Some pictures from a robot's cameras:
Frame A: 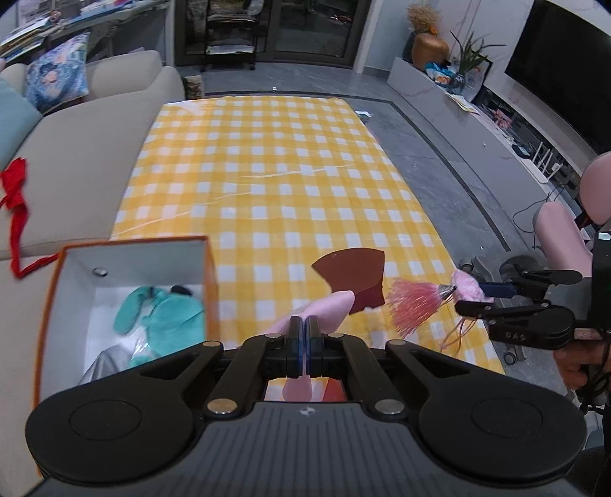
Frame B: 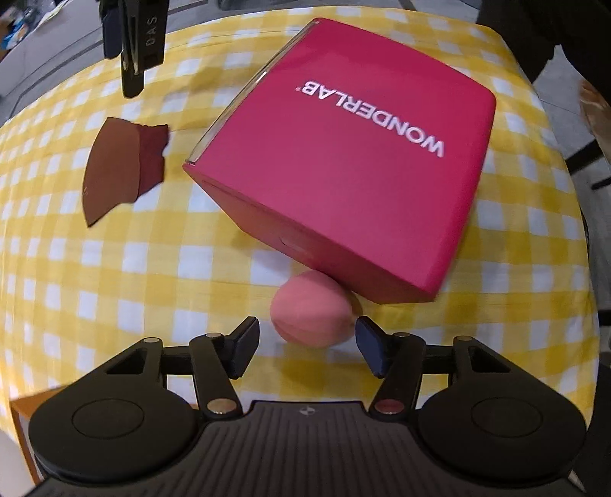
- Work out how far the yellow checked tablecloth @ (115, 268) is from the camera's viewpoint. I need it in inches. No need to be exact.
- Along the camera's viewing axis, the yellow checked tablecloth @ (115, 268) is 8 inches out.
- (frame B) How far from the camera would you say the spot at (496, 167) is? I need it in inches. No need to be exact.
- The z-distance from the camera to the spot at (496, 167) is 8 inches.
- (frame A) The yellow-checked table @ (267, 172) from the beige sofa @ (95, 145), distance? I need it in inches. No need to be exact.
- A string stretched from the yellow-checked table @ (267, 172) to the beige sofa @ (95, 145) would measure 19 inches.
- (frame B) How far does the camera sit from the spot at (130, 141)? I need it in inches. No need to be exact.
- The spot at (130, 141) has a depth from the camera of 9 inches.
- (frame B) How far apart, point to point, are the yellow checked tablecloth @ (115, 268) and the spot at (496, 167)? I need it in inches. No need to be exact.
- The distance separating the yellow checked tablecloth @ (115, 268) and the spot at (496, 167) is roughly 14 inches.
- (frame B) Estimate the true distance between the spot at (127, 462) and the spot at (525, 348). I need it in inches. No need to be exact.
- In the real scene, the spot at (127, 462) and the spot at (525, 348) are separated by 11 inches, point to point.
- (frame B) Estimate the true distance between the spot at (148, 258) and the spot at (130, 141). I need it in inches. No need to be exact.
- Between the spot at (148, 258) and the spot at (130, 141), the distance is 5 inches.
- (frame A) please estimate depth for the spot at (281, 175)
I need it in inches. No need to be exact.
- The spot at (281, 175) sits 22 inches from the camera.
